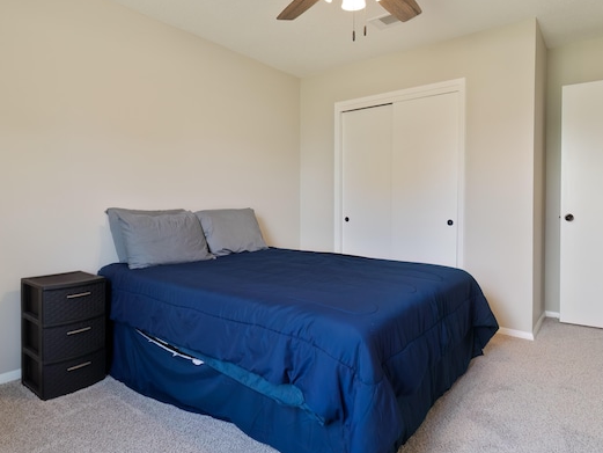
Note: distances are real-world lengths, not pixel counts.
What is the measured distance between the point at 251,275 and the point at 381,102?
7.72ft

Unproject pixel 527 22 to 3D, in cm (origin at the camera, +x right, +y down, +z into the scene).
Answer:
(172, -155, 291)

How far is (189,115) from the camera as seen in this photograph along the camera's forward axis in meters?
3.22

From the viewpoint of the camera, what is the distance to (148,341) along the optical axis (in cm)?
219

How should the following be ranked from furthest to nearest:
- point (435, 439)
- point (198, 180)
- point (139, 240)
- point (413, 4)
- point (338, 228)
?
point (338, 228) > point (198, 180) > point (139, 240) > point (413, 4) > point (435, 439)

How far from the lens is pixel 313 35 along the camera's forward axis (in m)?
3.25

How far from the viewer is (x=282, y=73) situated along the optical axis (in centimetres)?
415

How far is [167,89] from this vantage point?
3.05m

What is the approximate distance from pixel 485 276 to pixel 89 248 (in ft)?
9.96

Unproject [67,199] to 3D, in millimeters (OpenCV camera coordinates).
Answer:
(-1502, -171, 2501)

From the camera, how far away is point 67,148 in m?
2.50

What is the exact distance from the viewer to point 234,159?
365 cm

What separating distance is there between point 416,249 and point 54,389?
291 centimetres

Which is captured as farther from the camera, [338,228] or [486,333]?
[338,228]

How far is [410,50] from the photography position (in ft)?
11.6

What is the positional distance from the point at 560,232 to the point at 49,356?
12.9ft

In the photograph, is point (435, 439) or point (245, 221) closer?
point (435, 439)

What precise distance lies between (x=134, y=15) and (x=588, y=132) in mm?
3728

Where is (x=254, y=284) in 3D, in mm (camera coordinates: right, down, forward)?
(-248, 303, 2032)

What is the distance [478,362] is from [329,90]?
2971 mm

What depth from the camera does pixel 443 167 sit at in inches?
134

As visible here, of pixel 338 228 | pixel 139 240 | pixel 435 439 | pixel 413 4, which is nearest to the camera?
pixel 435 439
